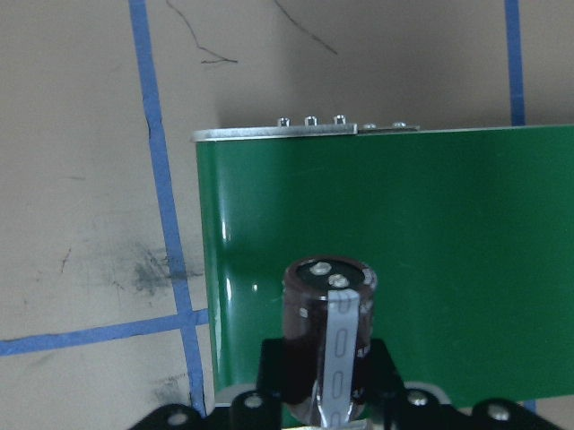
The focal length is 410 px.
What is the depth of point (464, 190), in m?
0.217
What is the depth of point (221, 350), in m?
0.215
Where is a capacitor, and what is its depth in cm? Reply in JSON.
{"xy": [329, 288], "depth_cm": 13.1}
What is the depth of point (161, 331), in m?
0.280
